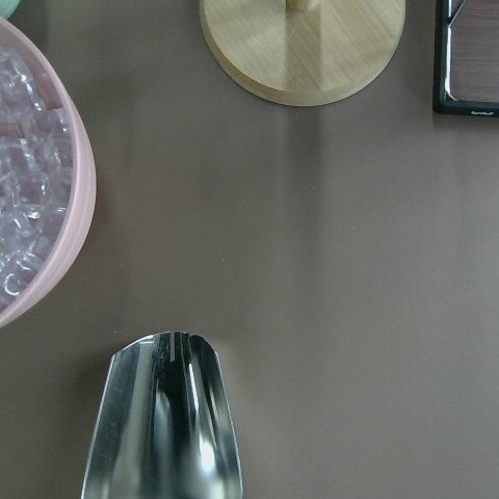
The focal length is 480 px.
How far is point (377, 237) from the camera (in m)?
0.344
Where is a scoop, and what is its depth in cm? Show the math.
Location: (163, 444)
Edges: (98, 415), (229, 415)
Size in the image = 229 - 98 = 131 px
Actual size ≈ 8.3 cm
Distance = focal length * actual size / size in the image = 480 * 8.3 / 131 = 30.4 cm
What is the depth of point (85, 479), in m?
0.297
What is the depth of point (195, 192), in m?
0.344
